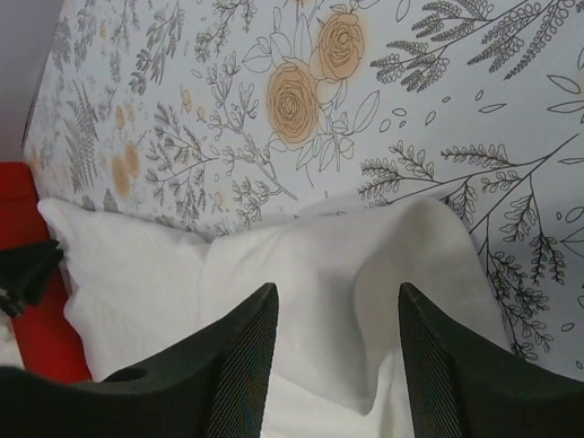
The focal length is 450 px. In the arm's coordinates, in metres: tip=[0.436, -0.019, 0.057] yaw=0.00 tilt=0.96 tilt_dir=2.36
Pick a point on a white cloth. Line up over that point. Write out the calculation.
White cloth: pixel (337, 436)
Where the gripper would land: (356, 285)
Error right in the image ≈ -0.030 m
Error up in the image ≈ -0.091 m
Image right, in the arm's axes = (cos(yaw), sin(yaw)) = (cos(0.00), sin(0.00)) = (1.000, 0.000)
Image up, in the arm's axes = (-sin(yaw), cos(yaw)) = (0.000, 1.000)
Move = error right × image right + error up × image up = -0.030 × (1.000, 0.000) + (-0.091) × (0.000, 1.000) = (-0.030, -0.091) m
New position = tip + move = (0.436, -0.019) + (-0.030, -0.091) = (0.406, -0.110) m
Length of the move = √((-0.030)² + (-0.091)²) = 0.096 m
Already lined up (within 0.02 m)? 0.096 ≥ 0.02, so no
